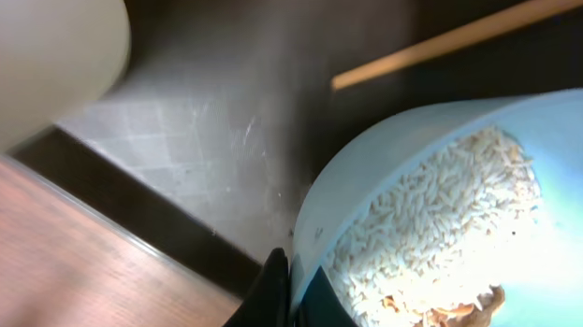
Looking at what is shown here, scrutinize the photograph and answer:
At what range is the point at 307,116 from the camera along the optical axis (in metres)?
0.117

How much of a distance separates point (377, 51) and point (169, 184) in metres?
0.096

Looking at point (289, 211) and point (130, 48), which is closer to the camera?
point (130, 48)

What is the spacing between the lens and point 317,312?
0.058m

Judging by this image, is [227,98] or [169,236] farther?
[169,236]

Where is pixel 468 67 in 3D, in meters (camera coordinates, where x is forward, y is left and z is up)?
(0.113, -0.066, 0.036)

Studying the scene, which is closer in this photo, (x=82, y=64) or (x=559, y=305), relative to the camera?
(x=82, y=64)

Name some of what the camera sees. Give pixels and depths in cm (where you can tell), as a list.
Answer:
- chopstick (459, 37): 10.9 cm
- pale blue bowl (385, 146)

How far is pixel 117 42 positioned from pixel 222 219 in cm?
7.8

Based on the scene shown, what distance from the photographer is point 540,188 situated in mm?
122

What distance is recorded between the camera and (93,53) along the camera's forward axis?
4.15 inches

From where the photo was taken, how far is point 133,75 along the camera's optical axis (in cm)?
10.9

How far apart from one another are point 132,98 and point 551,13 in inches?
6.07

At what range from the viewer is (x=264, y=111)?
115mm

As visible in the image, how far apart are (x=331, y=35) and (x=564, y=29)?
0.085 metres

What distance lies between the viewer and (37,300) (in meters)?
0.147

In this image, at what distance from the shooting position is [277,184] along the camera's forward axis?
0.126 meters

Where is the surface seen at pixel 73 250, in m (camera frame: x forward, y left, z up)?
(0.137, 0.100, -0.040)
